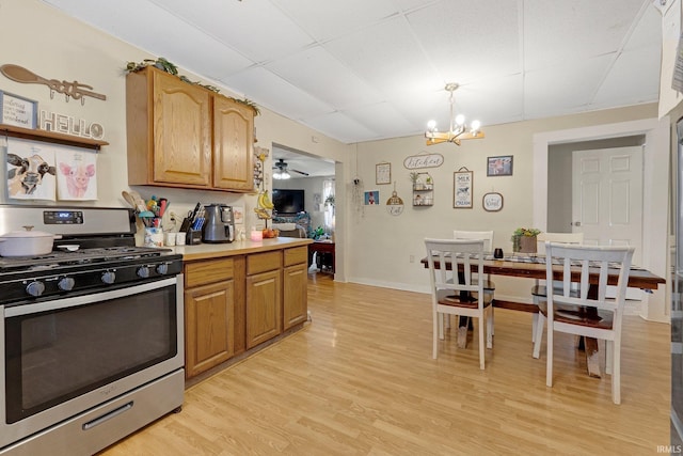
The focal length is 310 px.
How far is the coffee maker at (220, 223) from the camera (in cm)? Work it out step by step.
Edges: (218, 203), (218, 243)
True span ≈ 33.8 cm
Span in pixels = 243 − 203 = 40 px
Distance = focal length × true span / span in pixels = 310 × 33.8 / 40 = 261.9 cm
